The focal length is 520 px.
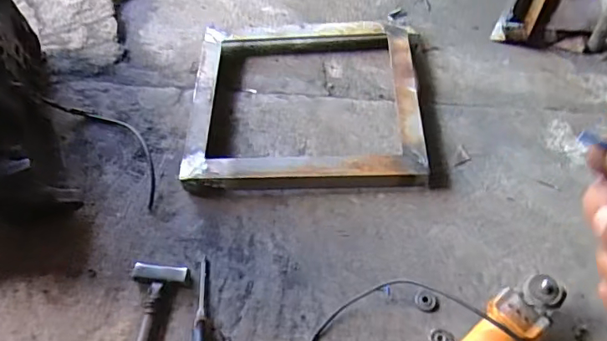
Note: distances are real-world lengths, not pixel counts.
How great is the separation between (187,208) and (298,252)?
20.1cm

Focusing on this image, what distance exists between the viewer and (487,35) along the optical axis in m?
1.045

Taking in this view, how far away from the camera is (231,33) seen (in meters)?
1.050

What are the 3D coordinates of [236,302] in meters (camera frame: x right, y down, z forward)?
(-0.098, 0.194, 0.756)

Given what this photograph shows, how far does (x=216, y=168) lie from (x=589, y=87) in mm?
700

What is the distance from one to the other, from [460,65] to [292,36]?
337mm

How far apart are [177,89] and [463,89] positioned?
549 mm

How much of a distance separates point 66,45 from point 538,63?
0.965 metres

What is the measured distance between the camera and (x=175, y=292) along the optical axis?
0.759 meters

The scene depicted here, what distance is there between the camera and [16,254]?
31.46 inches

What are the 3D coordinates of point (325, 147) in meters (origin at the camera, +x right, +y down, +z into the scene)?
(0.039, -0.040, 0.903)

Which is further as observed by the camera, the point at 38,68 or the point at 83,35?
the point at 83,35

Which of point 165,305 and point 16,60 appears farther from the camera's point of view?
point 16,60

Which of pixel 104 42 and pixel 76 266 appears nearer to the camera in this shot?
pixel 76 266

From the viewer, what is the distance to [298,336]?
725mm

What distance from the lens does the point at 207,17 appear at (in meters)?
1.137

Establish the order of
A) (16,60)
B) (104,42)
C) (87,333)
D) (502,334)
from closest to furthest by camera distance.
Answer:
1. (502,334)
2. (87,333)
3. (16,60)
4. (104,42)

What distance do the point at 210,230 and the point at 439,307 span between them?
1.204ft

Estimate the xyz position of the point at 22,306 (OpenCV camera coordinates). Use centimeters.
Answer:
(-41.9, 20.3, 77.1)

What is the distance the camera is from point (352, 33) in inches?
40.46

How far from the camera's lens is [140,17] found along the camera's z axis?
1.152m

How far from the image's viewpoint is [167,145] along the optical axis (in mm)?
927

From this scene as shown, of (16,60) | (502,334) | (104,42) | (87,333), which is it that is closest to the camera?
(502,334)
